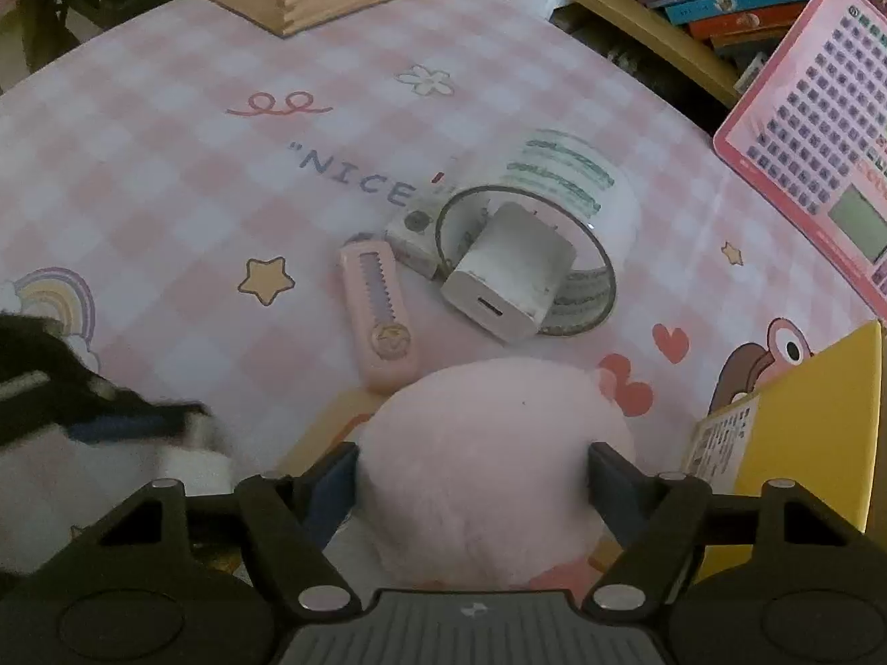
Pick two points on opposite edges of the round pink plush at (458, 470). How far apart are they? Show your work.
Real size ≈ 5.4 cm
Edges: (357, 467), (585, 476)
Apparent size = √((585 − 357)² + (476 − 467)²) = 228 px
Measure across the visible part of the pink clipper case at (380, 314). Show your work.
Real size ≈ 2.4 cm
Edges: (350, 321), (406, 309)
Apparent size = √((406 − 350)² + (321 − 309)²) = 57 px
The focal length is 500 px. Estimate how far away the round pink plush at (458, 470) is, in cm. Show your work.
Depth = focal length × real size / apparent size = 500 × 5.4 / 228 = 11.8 cm
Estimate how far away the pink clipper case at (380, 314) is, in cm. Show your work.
Depth = focal length × real size / apparent size = 500 × 2.4 / 57 = 21.1 cm
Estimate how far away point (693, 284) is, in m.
0.291
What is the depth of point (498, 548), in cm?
10.0
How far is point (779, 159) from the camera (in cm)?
35.2
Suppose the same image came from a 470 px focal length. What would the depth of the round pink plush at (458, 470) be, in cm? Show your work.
Depth = focal length × real size / apparent size = 470 × 5.4 / 228 = 11.1 cm
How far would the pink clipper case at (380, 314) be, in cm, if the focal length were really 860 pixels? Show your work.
Depth = focal length × real size / apparent size = 860 × 2.4 / 57 = 36.2 cm
